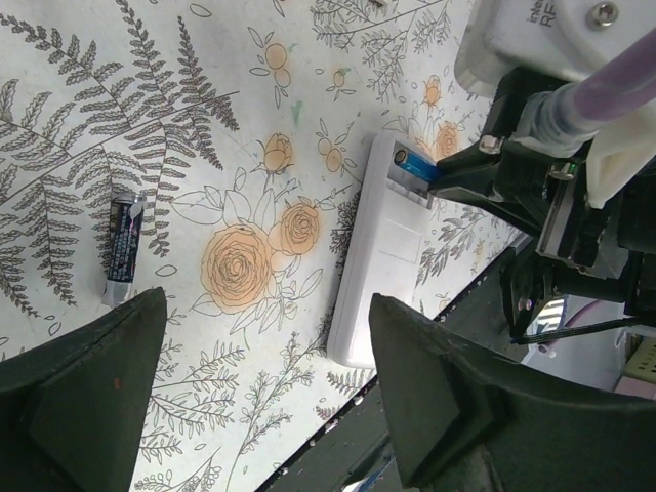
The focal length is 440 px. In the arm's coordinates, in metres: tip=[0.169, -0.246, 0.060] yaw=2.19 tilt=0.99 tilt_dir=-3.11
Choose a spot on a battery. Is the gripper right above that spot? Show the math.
Battery: at (126, 205)
Where the gripper would land: (191, 284)
Error right in the image ≈ -0.031 m
Error up in the image ≈ 0.034 m
Image right, in the arm's axes = (cos(yaw), sin(yaw)) = (cos(2.19), sin(2.19)) = (-0.580, 0.814)
Image up, in the arm's axes = (-sin(yaw), cos(yaw)) = (-0.814, -0.580)
Move = error right × image right + error up × image up = -0.031 × (-0.580, 0.814) + 0.034 × (-0.814, -0.580) = (-0.010, -0.045) m
Target = tip + move = (0.169, -0.246) + (-0.010, -0.045) = (0.159, -0.291) m
Distance to move = √((-0.010)² + (-0.045)²) = 0.046 m
Lined up (within 0.02 m)? 0.046 ≥ 0.02, so no
